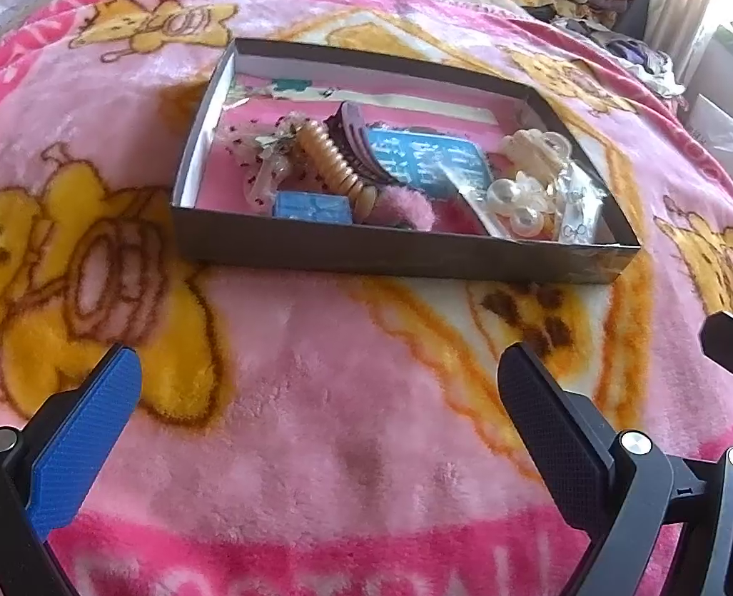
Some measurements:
Tell me how far it is between point <41, 338> and the sheer dotted hair bow at <265, 153>. (Unit: inches) Reply in plain English.
Answer: Estimated: 6.7 inches.
I want to know how far point <525, 262> is from the camera. (Unit: inches) Reply in plain English.
Answer: Close to 10.0 inches.
I'd like the distance from the camera to point <446, 58>. (Unit: inches) Reply in plain English.
Answer: 19.1 inches, roughly.
